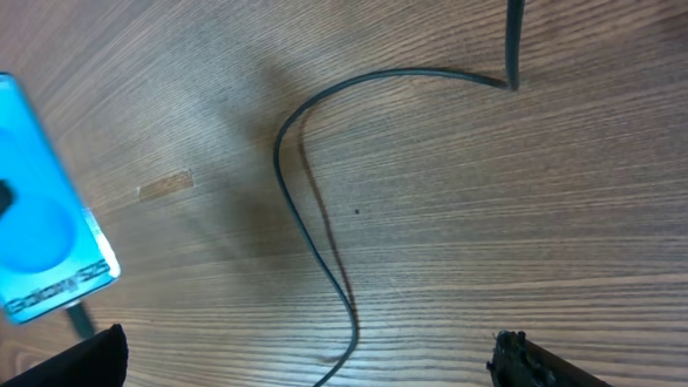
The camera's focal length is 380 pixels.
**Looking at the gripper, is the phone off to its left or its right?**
left

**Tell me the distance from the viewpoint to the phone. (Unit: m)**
0.236 metres

